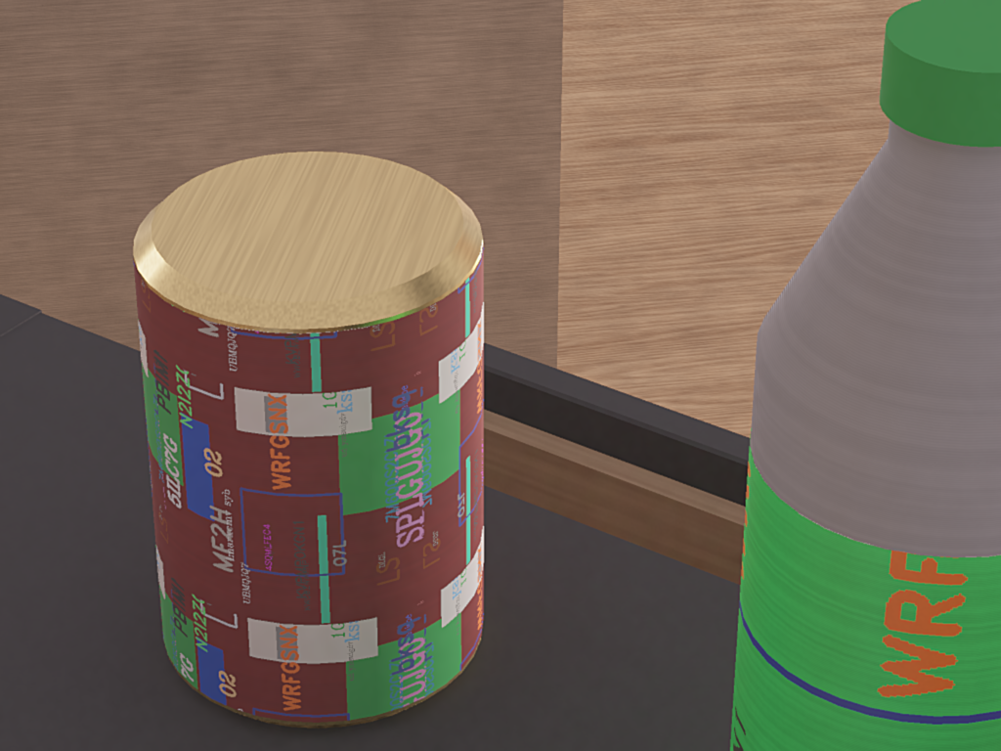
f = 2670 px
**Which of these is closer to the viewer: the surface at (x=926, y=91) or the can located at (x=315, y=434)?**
surface at (x=926, y=91)

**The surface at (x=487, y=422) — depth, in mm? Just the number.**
762

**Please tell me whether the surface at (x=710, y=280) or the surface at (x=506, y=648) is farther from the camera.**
surface at (x=710, y=280)

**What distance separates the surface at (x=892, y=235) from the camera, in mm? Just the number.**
438

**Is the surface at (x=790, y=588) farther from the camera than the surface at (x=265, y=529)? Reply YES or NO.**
NO.

